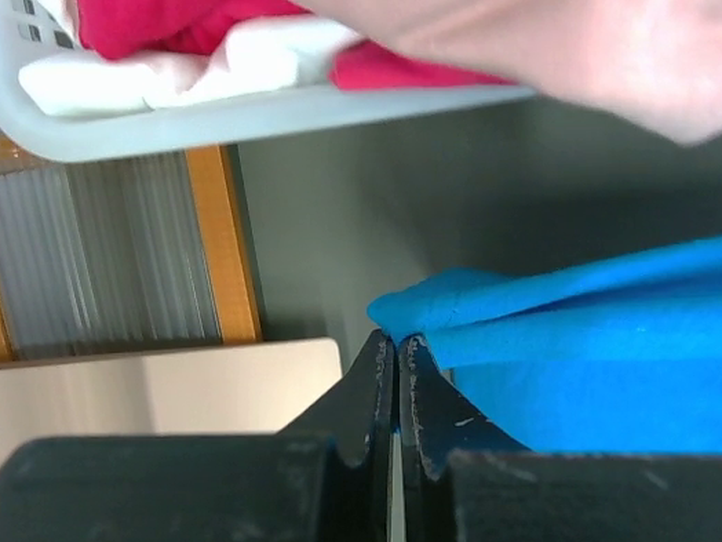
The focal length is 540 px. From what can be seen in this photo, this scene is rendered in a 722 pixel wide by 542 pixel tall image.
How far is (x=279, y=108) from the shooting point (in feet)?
0.600

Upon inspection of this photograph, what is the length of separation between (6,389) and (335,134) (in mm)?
239

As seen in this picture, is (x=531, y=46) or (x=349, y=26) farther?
(x=349, y=26)

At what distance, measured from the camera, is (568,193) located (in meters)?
0.260

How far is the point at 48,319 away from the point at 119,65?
0.677 feet

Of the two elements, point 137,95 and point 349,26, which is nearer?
point 349,26

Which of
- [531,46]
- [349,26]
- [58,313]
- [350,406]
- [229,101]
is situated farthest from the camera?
[58,313]

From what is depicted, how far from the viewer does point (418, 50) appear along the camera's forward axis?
14.0cm

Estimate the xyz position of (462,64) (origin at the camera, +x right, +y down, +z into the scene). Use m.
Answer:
(0.026, -0.053, 0.136)

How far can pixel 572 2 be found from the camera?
0.120m

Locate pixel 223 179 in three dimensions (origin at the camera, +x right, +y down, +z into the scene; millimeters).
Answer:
(-70, -47, 283)

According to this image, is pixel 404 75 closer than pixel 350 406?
No

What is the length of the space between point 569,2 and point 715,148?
0.550ft

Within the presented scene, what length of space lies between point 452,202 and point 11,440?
11.39 inches

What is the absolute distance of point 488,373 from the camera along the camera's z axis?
0.712 ft

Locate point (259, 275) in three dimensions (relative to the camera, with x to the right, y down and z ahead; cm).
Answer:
(-5.7, 0.2, 31.0)

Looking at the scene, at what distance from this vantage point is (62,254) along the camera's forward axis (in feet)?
1.090

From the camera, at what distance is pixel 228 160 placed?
287 millimetres

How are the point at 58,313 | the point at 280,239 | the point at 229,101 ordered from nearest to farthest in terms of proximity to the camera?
the point at 229,101 → the point at 280,239 → the point at 58,313

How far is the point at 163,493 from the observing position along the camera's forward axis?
3.3 cm

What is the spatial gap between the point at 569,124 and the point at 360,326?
0.150 meters

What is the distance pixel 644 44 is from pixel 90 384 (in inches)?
12.21

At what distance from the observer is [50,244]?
1.093 feet
